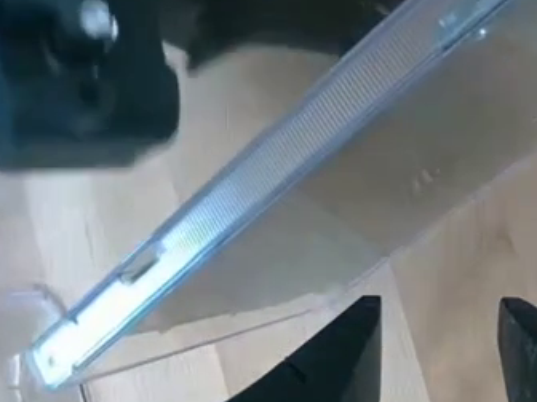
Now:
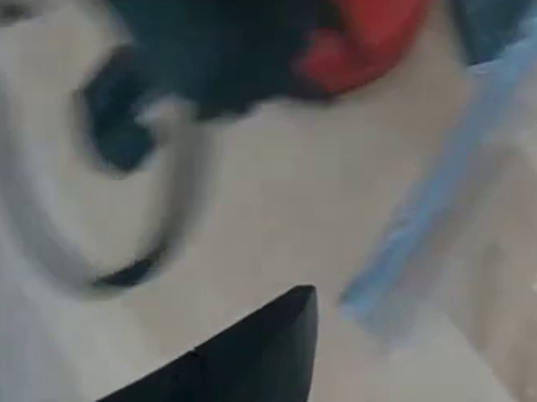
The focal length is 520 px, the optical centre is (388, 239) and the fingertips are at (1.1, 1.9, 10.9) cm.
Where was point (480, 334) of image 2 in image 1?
[430, 345]
